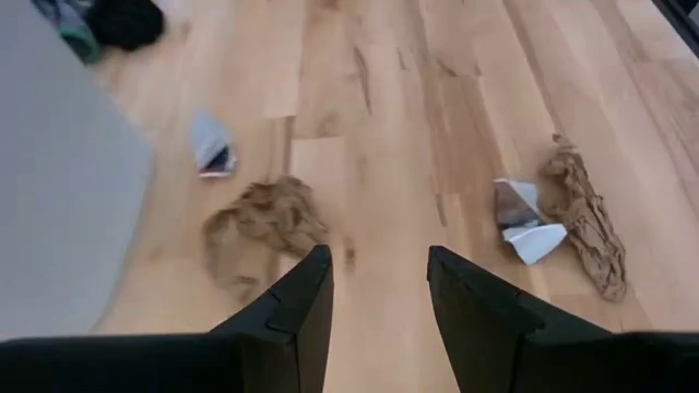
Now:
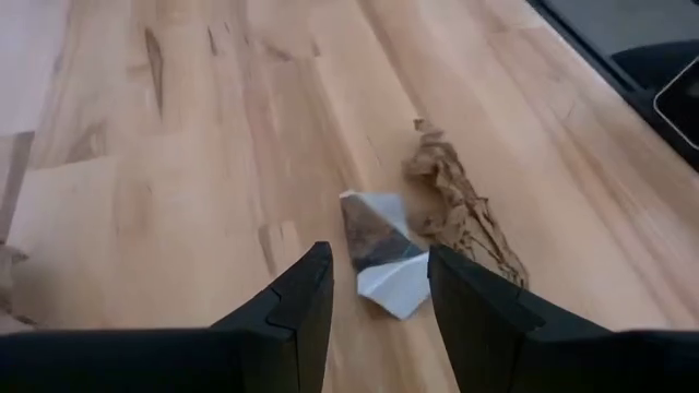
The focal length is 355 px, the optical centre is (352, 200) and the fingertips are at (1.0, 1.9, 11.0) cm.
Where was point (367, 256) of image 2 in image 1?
[508, 221]
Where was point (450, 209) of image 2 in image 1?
[573, 200]
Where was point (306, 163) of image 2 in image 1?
[468, 155]
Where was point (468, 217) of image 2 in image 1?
[585, 207]
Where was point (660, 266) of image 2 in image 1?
out of view
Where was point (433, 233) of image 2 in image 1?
[557, 214]
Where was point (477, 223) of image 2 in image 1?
[592, 212]
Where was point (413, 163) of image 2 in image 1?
[549, 165]
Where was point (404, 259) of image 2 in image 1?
[534, 226]
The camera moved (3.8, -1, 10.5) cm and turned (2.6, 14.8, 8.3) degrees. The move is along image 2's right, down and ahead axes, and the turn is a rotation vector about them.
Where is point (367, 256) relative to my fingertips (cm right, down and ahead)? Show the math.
Same point in image 1: (508, 221)
Lens distortion: small
With the camera's turn undone = (508, 221) rotated by (-2.6, -14.8, -8.3) degrees = (411, 220)
Shift in x = 411 - 367 = 44 px
Pixels from centre = 411 - 352 = 59 px
Depth = (focal length * move right - pixels from centre * move ahead) / shift = (355 * 3.8 - 59 * 10.5) / 44 = (1349 - 619.5) / 44 = 729.5 / 44 = 16.6 cm
Right of the camera = (x - centre x) * depth / focal length = (367 - 352) * 16.6 / 355 = 0.7 cm
Down from the camera = (y - centre y) * depth / focal length = (256 - 200) * 16.6 / 355 = 2.6 cm
From the fingertips = (right, down, depth) - fingertips = (0.7, 2.6, 16.6) - (1.0, 1.9, 11.0) = (-0.3, 0.7, 5.6) cm
Would the fingertips close on that exact spot? no
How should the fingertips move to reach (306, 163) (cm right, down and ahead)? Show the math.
Same point in image 1: (468, 155)
Lens distortion: small
With the camera's turn undone = (468, 155) rotated by (-2.6, -14.8, -8.3) degrees = (366, 164)
Shift in x = 366 - 306 = 60 px
Pixels from centre = 366 - 352 = 14 px
Depth = (focal length * move right - pixels from centre * move ahead) / shift = (355 * 3.8 - 14 * 10.5) / 60 = (1349 - 147) / 60 = 1202 / 60 = 20.0 cm
Right of the camera = (x - centre x) * depth / focal length = (306 - 352) * 20.0 / 355 = -2.6 cm
Down from the camera = (y - centre y) * depth / focal length = (163 - 200) * 20.0 / 355 = -2.1 cm
From the fingertips = (right, down, depth) - fingertips = (-2.6, -2.1, 20.0) - (1.0, 1.9, 11.0) = (-3.6, -4.0, 9.0) cm
Would the fingertips close on that exact spot? no
